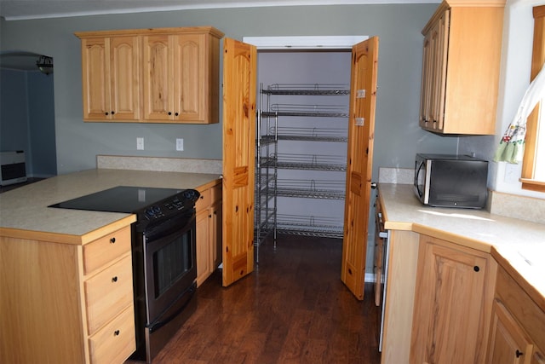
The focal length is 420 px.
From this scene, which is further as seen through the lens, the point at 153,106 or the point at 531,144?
the point at 153,106

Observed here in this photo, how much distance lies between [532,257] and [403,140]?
194 cm

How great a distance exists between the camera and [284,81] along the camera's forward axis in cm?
514

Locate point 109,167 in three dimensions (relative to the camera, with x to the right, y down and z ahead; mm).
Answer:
(-1566, -139, 4016)

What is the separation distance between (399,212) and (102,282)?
166 centimetres

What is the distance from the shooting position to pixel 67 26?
12.9 ft

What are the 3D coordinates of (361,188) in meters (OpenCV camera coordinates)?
(0.67, 0.05, 3.17)

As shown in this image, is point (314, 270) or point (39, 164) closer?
point (314, 270)

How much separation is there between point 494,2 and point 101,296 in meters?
2.70

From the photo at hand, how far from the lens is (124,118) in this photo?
11.7 ft

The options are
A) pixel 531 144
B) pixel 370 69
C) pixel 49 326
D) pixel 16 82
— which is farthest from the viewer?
pixel 16 82

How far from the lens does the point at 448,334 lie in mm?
2041

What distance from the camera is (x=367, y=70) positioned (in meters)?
3.06

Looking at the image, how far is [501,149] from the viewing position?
233 centimetres

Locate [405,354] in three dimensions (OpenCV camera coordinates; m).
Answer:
(0.73, 0.94, 2.28)

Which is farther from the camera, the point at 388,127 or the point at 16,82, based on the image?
the point at 16,82

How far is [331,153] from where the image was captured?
16.9 feet

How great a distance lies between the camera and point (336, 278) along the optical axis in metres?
3.72

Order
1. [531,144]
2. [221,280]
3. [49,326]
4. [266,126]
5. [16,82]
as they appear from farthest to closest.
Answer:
1. [16,82]
2. [266,126]
3. [221,280]
4. [531,144]
5. [49,326]

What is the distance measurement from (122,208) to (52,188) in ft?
2.95

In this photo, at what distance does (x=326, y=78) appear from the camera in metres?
5.05

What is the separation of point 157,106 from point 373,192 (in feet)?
6.55

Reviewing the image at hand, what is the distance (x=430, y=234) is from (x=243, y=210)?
180 centimetres
